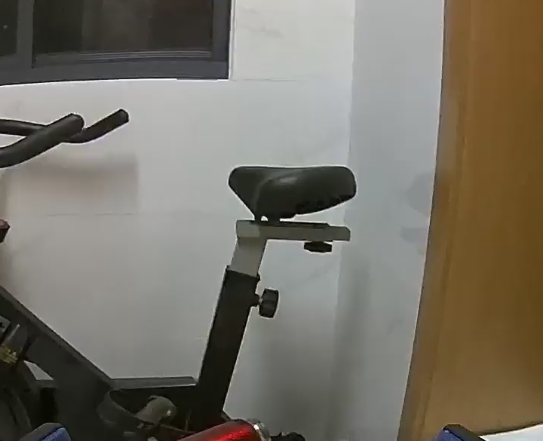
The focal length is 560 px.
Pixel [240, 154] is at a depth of 4 ft.
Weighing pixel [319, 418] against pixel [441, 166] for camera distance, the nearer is pixel [441, 166].
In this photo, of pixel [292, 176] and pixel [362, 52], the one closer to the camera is pixel [292, 176].
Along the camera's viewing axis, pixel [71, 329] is 4 ft out.
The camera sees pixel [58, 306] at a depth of 4 ft.
